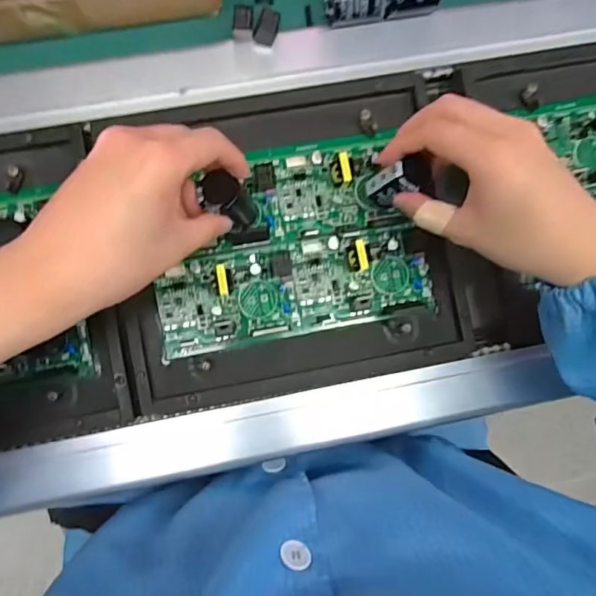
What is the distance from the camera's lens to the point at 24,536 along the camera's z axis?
1.073 m

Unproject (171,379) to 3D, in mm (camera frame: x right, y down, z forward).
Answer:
(-100, 65, 380)

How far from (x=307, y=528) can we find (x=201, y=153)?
24.5 centimetres

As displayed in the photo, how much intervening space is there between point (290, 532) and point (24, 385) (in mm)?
226

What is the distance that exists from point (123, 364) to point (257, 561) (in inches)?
6.72

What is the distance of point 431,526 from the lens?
31.1 cm

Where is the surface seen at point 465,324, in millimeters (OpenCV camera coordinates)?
(133, 22, 402)

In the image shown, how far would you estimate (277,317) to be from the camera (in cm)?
39.2

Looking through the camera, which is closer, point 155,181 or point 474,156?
point 155,181

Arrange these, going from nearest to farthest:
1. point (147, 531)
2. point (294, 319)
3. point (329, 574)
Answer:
1. point (329, 574)
2. point (147, 531)
3. point (294, 319)

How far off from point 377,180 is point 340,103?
3.50 inches

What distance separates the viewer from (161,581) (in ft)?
0.942

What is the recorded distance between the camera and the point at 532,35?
436 mm

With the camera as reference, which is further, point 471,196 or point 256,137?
point 256,137

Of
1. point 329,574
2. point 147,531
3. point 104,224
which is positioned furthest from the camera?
point 147,531

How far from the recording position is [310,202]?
404 millimetres

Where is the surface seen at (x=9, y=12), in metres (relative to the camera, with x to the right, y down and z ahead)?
(-0.197, -0.193, 0.335)

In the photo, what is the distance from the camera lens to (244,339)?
15.24 inches

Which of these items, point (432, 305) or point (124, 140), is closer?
point (124, 140)

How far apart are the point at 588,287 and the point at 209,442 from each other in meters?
0.547

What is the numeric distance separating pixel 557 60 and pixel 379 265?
0.231 metres

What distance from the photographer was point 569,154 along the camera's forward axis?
0.434 m

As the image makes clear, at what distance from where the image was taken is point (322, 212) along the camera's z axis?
405mm
